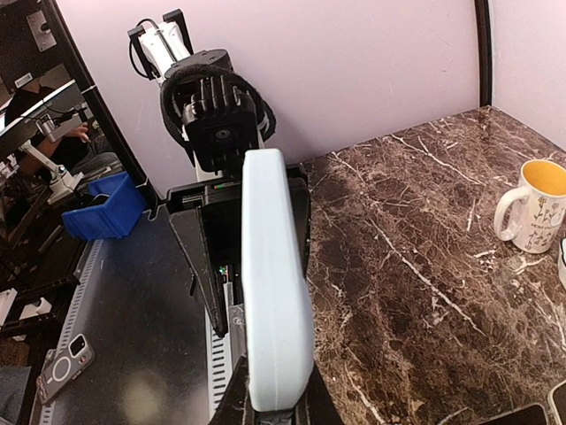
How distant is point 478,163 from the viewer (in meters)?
0.535

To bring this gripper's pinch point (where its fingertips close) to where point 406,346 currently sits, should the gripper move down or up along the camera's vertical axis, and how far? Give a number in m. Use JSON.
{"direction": "down", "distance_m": 0.116}

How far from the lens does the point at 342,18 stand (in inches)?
22.89

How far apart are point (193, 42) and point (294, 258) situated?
659 millimetres

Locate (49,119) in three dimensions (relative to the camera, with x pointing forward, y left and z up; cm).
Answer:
(65.6, 62.8, 25.9)

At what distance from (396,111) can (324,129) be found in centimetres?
21.0

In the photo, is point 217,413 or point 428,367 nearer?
point 217,413

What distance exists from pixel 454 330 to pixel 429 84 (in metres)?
0.654

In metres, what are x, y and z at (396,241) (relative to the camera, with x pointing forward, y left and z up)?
(0.465, -0.198, -0.045)

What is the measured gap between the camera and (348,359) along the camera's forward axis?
0.346 meters

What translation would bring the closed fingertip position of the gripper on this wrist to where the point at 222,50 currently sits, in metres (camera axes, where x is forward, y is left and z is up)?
(0.132, 0.044, 0.187)

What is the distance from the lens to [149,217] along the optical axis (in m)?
0.751

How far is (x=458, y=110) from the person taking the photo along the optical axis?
75.7cm

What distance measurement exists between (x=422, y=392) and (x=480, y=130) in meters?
0.631

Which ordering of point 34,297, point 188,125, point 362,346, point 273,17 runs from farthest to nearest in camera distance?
point 34,297 > point 273,17 > point 362,346 > point 188,125

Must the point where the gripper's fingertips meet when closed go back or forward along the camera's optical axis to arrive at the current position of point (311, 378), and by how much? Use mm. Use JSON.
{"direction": "back", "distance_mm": 17}

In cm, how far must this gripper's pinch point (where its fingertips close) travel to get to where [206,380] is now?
34.6

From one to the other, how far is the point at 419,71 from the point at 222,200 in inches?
28.95

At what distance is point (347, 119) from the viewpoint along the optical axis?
73.6cm

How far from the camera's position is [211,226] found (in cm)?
20.8

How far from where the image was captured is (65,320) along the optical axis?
544mm

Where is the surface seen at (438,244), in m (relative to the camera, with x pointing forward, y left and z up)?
(0.430, -0.257, -0.049)

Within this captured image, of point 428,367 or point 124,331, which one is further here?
point 124,331

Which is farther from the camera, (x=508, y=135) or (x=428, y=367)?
(x=508, y=135)

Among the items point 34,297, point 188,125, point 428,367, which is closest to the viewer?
point 188,125

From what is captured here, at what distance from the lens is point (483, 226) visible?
0.423 meters

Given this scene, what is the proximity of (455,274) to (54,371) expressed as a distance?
2.368 ft
